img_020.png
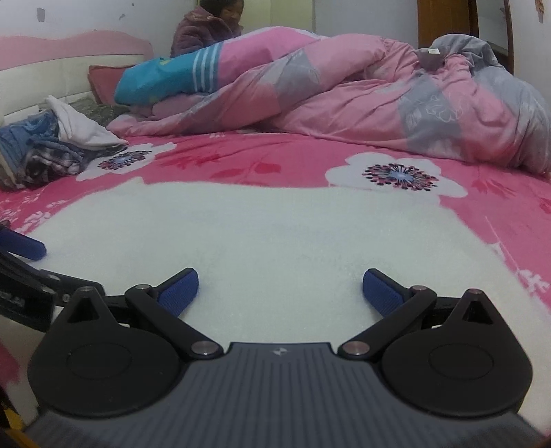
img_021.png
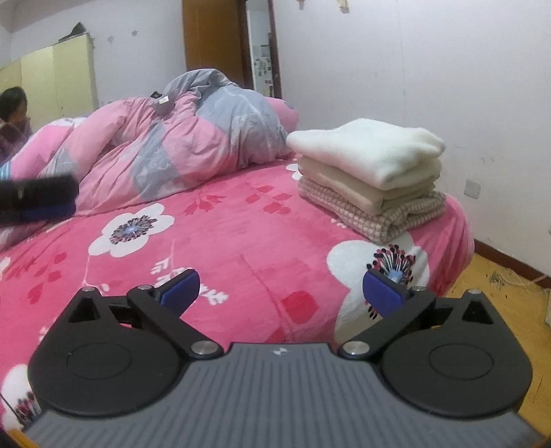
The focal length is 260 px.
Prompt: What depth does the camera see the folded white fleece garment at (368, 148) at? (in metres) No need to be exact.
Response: Approximately 0.40 m

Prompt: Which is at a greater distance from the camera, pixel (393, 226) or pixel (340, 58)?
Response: Pixel (340, 58)

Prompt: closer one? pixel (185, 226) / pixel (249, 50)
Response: Pixel (185, 226)

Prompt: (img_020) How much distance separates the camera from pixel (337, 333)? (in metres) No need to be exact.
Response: Approximately 0.11 m

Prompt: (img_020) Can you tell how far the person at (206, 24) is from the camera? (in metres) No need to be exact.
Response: Approximately 0.86 m

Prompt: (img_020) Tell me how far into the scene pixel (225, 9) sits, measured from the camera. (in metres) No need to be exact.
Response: Approximately 0.87 m

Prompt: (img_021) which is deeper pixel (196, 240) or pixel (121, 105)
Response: Pixel (121, 105)

